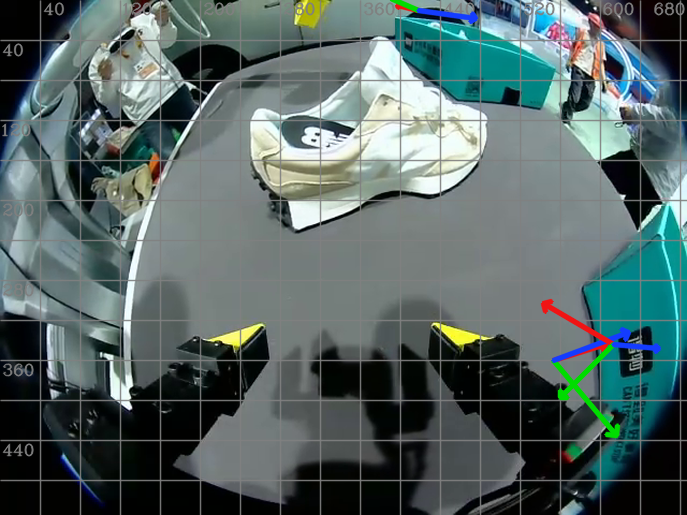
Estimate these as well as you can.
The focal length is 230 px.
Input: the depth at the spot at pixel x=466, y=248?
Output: 8.2 inches
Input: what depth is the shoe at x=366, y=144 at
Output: 6.8 inches
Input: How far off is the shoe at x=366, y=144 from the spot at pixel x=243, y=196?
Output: 7.4 inches
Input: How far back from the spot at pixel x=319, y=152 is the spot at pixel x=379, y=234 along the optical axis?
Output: 2.2 inches
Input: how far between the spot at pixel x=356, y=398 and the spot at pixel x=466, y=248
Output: 6.9 inches
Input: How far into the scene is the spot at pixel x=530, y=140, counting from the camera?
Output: 11.0 inches
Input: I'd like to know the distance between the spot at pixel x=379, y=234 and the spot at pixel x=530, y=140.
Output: 14.1 inches
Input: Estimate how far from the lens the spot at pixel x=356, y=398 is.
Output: 6.3 inches
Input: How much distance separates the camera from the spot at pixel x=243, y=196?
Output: 10.9 inches
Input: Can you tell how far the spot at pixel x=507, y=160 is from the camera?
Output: 10.2 inches
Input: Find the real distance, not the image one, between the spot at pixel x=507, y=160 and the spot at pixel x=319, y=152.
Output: 11.0 inches
